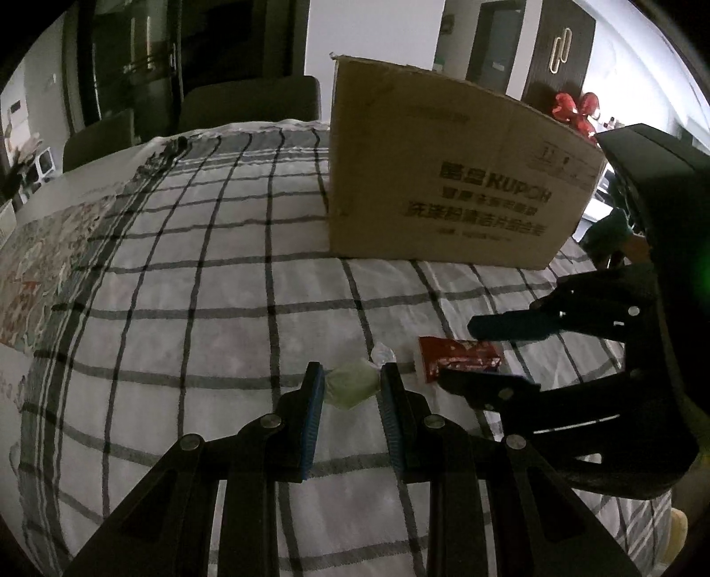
> Camera distance of the red packet near (459,355) (centimetres)?
15.1 cm.
> Camera distance of the pale green wrapped candy near (352,384) (centimetres)?
11.9 cm.
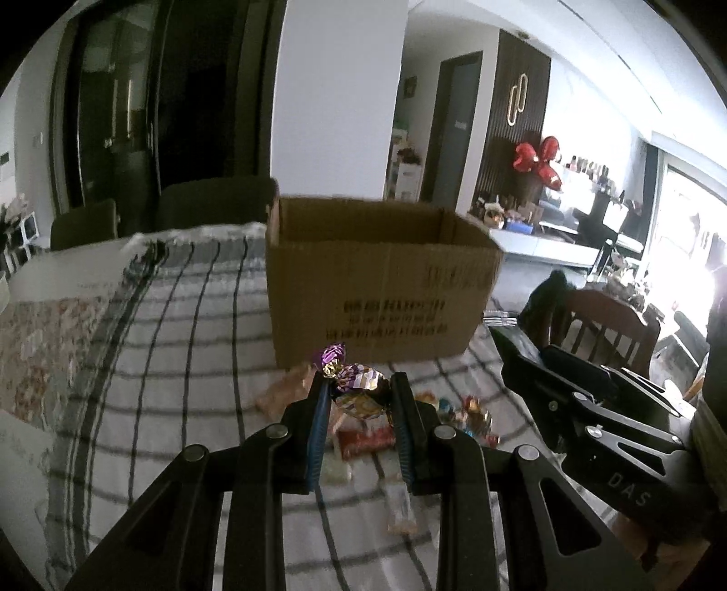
> Camera distance of the checked tablecloth near (182,364) (centimetres)?
27.7 cm.
> Camera distance of the open cardboard box near (382,282) (centimetres)?
24.2 cm.
